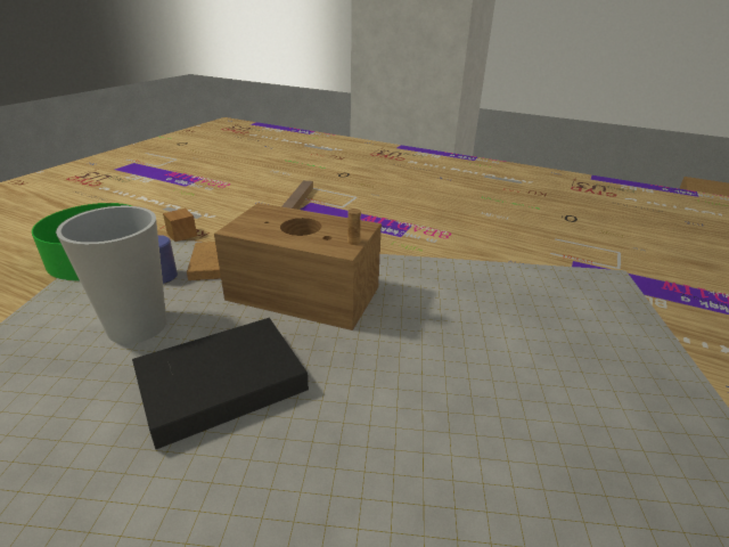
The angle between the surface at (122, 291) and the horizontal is 84°.
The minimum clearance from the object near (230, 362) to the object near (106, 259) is 4 centimetres.
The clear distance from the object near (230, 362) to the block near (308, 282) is 3 centimetres.
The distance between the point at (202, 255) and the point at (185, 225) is 7 centimetres.
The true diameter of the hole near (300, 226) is 4 centimetres.
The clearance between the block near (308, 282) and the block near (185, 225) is 11 centimetres.
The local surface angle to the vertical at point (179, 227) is 0°.
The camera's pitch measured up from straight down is 59°.
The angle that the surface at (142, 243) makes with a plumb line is 6°.
